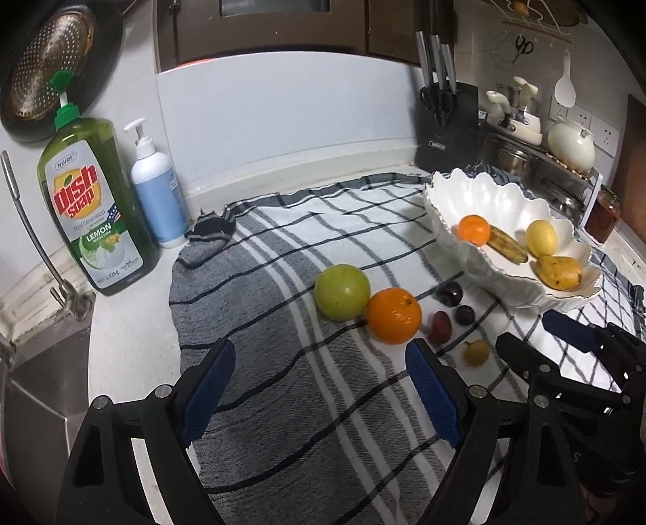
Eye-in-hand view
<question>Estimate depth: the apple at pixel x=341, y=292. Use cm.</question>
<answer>about 19.7 cm</answer>
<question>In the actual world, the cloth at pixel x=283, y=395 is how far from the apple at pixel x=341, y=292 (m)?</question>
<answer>about 0.093 m</answer>
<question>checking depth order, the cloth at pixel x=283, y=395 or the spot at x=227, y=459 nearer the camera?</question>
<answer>the spot at x=227, y=459</answer>
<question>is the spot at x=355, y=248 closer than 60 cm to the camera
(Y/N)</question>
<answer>Y</answer>
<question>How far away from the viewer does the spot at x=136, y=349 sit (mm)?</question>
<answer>about 197 mm</answer>
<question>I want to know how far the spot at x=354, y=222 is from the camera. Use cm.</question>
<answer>about 33.6 cm</answer>
